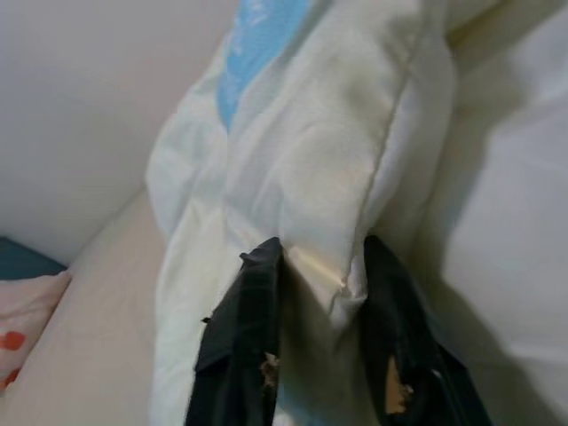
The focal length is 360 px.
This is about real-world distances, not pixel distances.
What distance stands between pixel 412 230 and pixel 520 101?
0.05 m

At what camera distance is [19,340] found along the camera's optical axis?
89.6 cm

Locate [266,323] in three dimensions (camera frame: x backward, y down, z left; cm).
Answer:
(-7.1, 2.2, 0.4)

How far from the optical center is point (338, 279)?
0.264 feet

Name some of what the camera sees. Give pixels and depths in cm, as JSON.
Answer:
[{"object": "duvet", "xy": [329, 177], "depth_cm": 8.6}]

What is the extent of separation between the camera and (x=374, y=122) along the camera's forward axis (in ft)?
0.28

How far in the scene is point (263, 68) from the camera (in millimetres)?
124

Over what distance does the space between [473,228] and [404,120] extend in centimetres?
3.5

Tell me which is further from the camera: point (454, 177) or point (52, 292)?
point (52, 292)

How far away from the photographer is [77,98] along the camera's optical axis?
0.88m

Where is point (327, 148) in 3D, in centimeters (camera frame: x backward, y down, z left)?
(-9.0, -1.5, -1.0)

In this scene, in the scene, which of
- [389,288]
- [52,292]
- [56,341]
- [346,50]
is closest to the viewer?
[389,288]

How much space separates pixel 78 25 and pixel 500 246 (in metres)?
1.01

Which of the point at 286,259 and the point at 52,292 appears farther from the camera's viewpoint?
the point at 52,292

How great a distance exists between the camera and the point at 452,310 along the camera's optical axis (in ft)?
0.30

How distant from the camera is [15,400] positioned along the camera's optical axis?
2.580 ft

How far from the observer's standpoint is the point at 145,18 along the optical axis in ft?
2.67

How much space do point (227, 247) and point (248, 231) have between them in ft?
0.08
